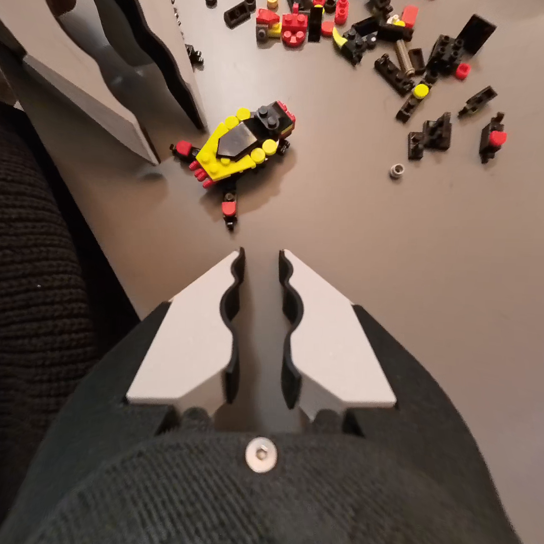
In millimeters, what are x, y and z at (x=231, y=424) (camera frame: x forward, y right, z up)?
(144, -23, -86)

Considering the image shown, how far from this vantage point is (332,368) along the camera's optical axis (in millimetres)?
71

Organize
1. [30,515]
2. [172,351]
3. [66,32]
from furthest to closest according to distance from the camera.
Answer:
[66,32] > [172,351] > [30,515]

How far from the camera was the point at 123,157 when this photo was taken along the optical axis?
163 millimetres

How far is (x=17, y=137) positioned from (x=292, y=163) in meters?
0.160

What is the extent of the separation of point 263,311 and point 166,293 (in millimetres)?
59

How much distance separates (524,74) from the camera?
0.172 meters

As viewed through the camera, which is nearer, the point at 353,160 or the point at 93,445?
the point at 93,445

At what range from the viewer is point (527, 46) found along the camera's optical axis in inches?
6.87

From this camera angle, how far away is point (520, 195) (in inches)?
6.40

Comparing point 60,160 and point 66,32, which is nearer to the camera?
point 66,32

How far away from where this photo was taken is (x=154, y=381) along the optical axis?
6.6cm

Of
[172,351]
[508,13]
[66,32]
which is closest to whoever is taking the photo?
[172,351]

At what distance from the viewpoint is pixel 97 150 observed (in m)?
0.163

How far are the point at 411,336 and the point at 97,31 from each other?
281 millimetres

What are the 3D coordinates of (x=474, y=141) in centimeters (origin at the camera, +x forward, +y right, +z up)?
(16.7, 12.5, 8.1)

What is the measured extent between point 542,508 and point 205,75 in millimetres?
315

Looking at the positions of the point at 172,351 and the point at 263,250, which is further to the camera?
the point at 263,250

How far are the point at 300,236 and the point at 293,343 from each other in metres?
0.092

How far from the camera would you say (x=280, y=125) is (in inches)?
5.77

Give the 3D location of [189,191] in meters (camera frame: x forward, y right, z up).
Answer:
(0.161, -0.052, 0.050)

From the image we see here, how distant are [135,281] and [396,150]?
179 mm

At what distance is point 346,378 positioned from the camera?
6.9 centimetres
